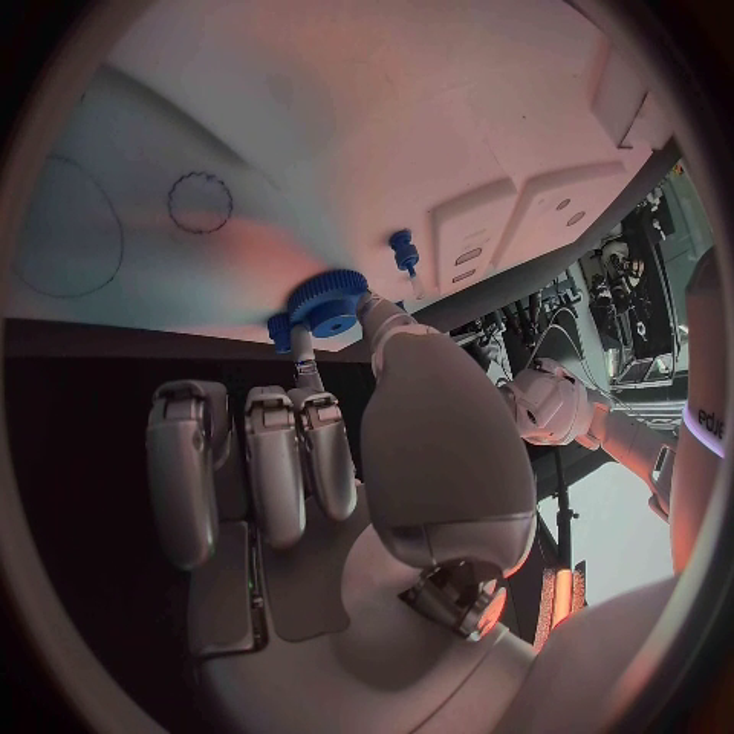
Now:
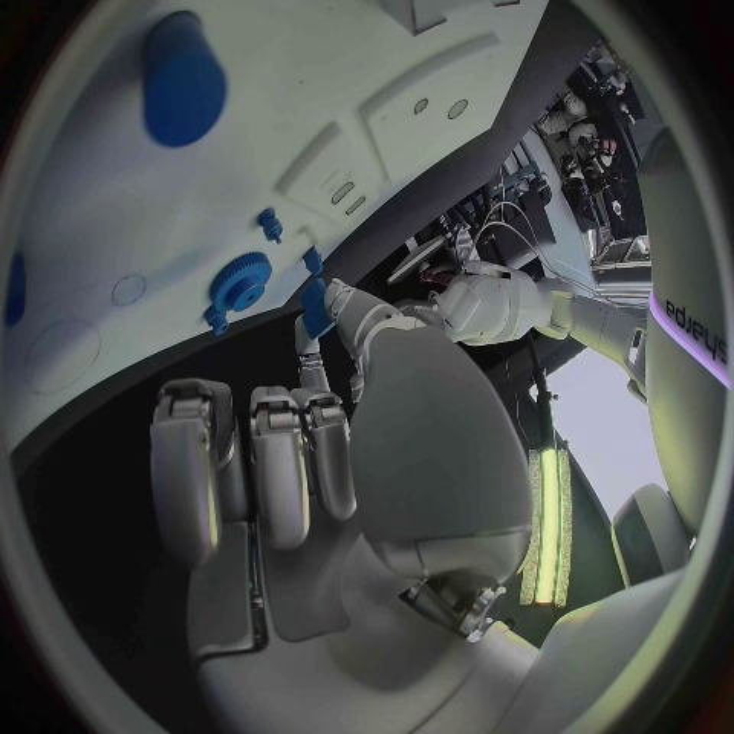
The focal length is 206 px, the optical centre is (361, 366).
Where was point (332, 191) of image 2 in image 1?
[465, 250]
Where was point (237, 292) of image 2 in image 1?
[326, 314]
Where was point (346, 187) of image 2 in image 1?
[474, 252]
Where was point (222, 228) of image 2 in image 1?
[357, 217]
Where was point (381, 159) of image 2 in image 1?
[510, 239]
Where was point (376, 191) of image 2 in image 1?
[484, 270]
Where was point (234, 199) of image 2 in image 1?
[394, 189]
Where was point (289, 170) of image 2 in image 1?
[452, 200]
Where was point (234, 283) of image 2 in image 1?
[326, 300]
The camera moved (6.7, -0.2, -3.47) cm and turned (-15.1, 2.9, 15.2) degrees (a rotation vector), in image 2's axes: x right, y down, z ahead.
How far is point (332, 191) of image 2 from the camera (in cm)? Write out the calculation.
Same point in image 1: (465, 250)
Lens distortion: too large to triangulate
Estimated depth ≈ 14.2 cm
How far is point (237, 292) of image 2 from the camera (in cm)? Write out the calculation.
Same point in image 1: (326, 314)
Lens distortion: too large to triangulate
Estimated depth ≈ 15.4 cm
